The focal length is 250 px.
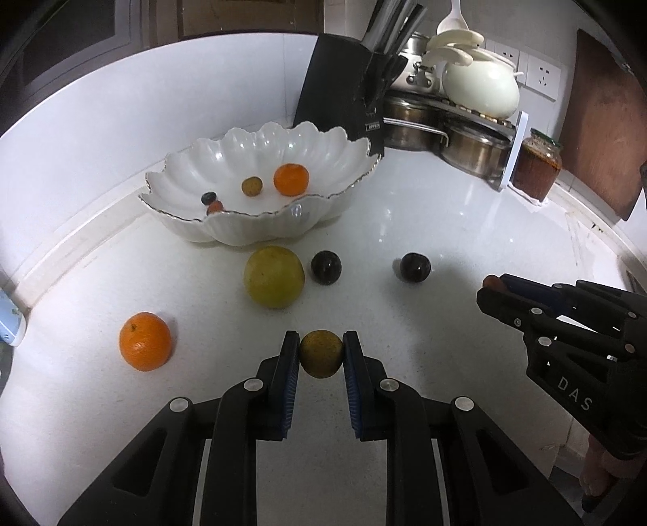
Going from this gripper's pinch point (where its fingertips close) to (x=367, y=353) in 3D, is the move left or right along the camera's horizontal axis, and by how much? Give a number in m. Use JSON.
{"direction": "right", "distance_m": 0.034}

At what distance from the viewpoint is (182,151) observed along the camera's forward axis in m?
0.317

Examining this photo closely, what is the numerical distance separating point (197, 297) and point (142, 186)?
0.754ft

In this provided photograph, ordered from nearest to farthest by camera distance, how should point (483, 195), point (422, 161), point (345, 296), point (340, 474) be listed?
1. point (340, 474)
2. point (345, 296)
3. point (483, 195)
4. point (422, 161)

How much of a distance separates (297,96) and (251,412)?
538 mm

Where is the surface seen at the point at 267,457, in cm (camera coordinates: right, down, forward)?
(-3.3, 11.3, 12.2)

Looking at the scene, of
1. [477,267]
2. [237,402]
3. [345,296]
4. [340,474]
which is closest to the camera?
[237,402]

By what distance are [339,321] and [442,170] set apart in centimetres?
38.6

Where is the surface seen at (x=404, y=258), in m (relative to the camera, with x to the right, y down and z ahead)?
(0.076, -0.015, 0.215)

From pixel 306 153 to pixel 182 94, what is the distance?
22.4 cm

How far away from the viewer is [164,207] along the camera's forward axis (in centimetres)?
23.1

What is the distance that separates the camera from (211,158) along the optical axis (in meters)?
0.325

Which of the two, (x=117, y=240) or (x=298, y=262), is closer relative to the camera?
(x=298, y=262)

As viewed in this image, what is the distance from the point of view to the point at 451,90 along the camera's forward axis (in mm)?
314

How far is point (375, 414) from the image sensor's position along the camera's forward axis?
6.7 centimetres

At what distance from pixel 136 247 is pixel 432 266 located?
35.0 cm

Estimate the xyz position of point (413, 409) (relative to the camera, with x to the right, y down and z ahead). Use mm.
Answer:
(28, 40, 63)

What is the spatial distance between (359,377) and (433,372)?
0.110 m

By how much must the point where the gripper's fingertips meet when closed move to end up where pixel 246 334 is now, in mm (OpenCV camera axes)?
(-57, 11, 52)

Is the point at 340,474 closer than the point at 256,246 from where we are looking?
Yes

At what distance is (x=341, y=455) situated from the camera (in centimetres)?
12.4

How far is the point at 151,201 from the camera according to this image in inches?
8.36

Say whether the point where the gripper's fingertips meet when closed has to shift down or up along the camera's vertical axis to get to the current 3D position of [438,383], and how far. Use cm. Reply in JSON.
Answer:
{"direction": "down", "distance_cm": 4.4}

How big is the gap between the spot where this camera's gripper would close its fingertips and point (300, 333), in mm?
57

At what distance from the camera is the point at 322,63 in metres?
0.283

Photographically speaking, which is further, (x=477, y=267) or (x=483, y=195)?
(x=483, y=195)

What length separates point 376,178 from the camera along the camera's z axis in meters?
0.360
